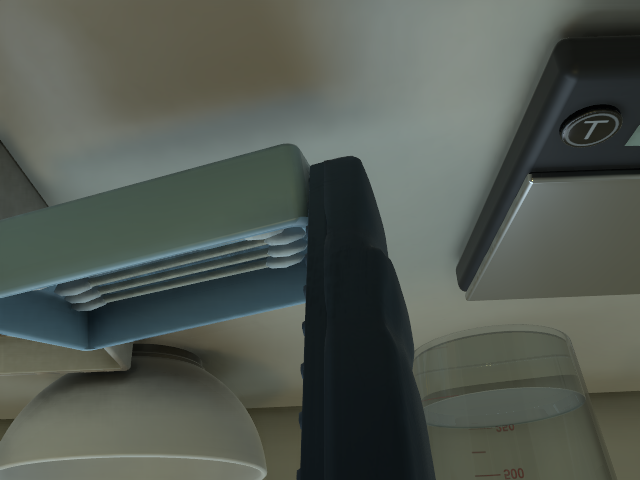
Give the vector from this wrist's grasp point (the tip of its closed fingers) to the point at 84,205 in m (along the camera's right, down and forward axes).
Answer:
(-0.051, 0.000, -0.006)

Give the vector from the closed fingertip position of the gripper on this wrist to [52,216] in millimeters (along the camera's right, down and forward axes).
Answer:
(-58, 3, -4)

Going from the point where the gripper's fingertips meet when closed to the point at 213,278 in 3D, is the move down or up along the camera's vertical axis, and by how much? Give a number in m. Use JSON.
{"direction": "down", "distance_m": 0.019}

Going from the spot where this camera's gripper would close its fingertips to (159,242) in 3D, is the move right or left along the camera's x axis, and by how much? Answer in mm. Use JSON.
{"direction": "left", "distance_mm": 33}

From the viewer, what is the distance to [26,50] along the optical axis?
0.513 ft

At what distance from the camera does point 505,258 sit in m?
0.228

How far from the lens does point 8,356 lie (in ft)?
1.016

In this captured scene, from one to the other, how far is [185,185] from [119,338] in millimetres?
84

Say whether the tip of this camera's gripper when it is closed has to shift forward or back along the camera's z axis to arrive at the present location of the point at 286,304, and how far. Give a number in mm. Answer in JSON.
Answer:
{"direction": "forward", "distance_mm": 44}

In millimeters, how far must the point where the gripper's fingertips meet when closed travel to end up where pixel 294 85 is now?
51

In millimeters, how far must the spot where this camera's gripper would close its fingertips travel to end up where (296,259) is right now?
42

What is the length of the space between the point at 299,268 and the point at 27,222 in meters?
0.077

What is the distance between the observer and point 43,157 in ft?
0.641

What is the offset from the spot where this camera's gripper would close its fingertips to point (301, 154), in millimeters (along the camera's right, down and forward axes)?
(-4, -10, -10)

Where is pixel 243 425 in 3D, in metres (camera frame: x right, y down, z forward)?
(-0.042, 0.101, 0.331)

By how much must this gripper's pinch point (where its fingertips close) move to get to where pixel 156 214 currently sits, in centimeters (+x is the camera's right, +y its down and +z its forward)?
(-3.4, 0.3, -1.0)

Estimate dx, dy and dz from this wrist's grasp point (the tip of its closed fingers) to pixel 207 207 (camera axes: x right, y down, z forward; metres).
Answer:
(-0.023, 0.001, -0.013)

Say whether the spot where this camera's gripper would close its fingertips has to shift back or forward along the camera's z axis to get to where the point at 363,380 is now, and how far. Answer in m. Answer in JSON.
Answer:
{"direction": "back", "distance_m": 0.058}

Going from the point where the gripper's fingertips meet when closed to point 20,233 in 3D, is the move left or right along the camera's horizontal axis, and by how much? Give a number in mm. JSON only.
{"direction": "left", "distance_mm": 66}

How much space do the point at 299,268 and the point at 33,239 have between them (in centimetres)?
7.6
